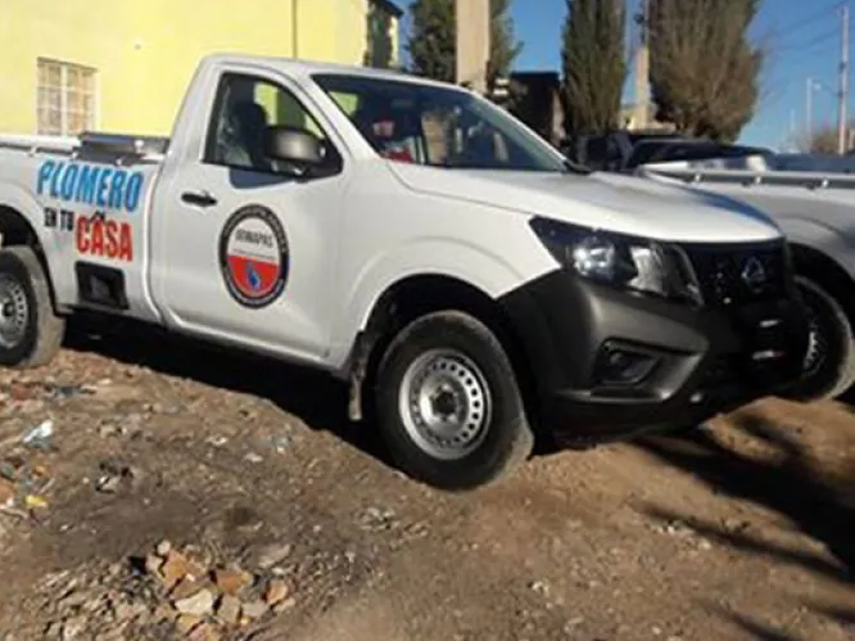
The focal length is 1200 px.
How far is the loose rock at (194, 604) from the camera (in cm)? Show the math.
Edges: (178, 613), (215, 597)
Physical span: about 14.3 cm
Span in the image = sqrt((215 - 178)^2 + (613 - 597)^2) = 40 px
Depth = focal length * physical span / span in the image = 1200 * 14.3 / 40 = 429.0 cm
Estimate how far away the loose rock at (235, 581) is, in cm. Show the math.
Edges: (214, 581), (251, 581)
Physical span: about 14.0 cm
Span in the image = 251 - 214 = 37 px
Depth = focal length * physical span / span in the image = 1200 * 14.0 / 37 = 454.1 cm
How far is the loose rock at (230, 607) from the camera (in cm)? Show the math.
Edges: (235, 595), (225, 623)
Physical span: about 10.5 cm
Span in the image = sqrt((235 - 225)^2 + (623 - 595)^2) = 30 px
Depth = focal length * physical span / span in the image = 1200 * 10.5 / 30 = 420.0 cm
